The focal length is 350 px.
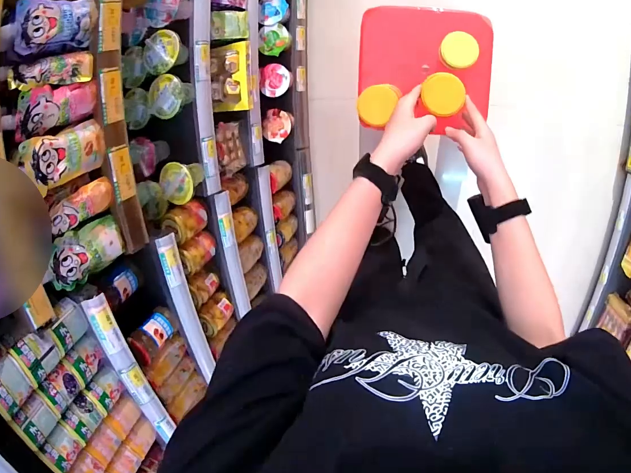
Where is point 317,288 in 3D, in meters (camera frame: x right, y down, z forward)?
(0.001, 0.052, 0.350)

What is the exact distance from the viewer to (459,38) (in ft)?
1.574

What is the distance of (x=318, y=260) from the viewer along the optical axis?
0.358 m

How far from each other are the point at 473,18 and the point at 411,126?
1.359 feet

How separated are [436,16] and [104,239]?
753 millimetres

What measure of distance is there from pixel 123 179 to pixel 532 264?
59.4 centimetres

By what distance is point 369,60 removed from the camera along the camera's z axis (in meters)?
0.685

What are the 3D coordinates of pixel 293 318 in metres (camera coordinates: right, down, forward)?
(-0.021, 0.072, 0.303)

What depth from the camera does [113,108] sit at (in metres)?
0.448

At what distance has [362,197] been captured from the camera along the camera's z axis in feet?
1.237

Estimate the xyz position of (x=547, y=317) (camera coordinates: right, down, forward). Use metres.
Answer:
(0.254, 0.092, 0.318)

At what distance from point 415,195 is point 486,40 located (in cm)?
63.3

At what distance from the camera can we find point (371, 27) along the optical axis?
64.8 centimetres

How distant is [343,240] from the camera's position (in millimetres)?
365

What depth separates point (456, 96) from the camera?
0.450 meters

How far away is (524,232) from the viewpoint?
14.24 inches

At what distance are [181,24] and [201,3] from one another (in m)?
0.061
